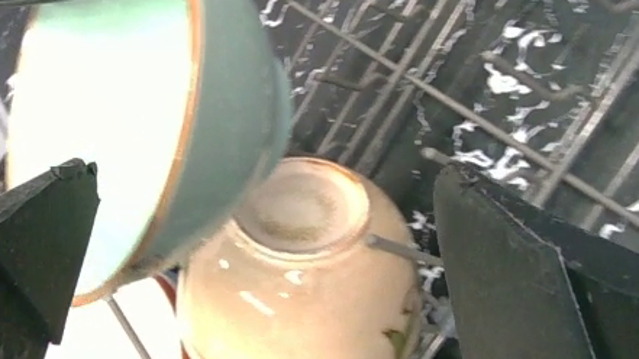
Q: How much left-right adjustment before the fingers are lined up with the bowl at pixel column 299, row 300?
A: Roughly 1.0 cm to the right for the bowl at pixel column 299, row 300.
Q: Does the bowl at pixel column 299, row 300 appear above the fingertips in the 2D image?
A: No.
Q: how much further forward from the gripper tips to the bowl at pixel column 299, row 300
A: 1.4 cm ahead.
